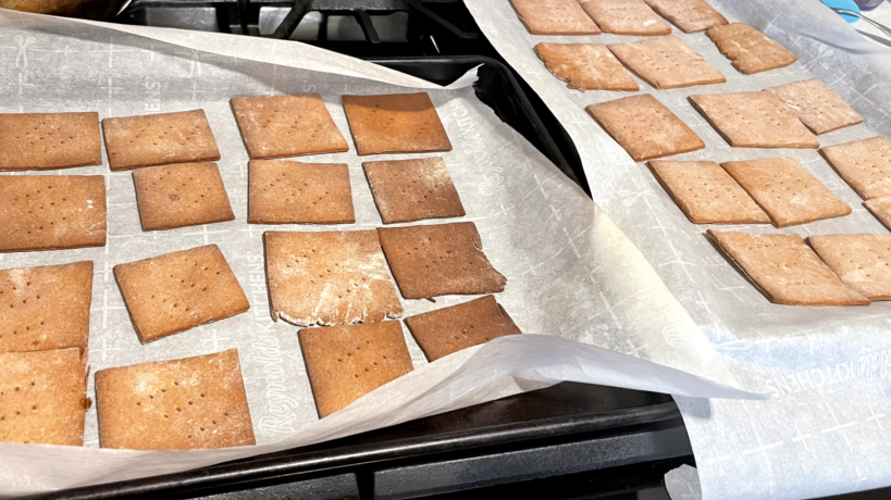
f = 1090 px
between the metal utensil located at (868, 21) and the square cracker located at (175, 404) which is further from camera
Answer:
metal utensil
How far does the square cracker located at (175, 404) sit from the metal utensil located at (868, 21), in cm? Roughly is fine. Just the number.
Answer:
56
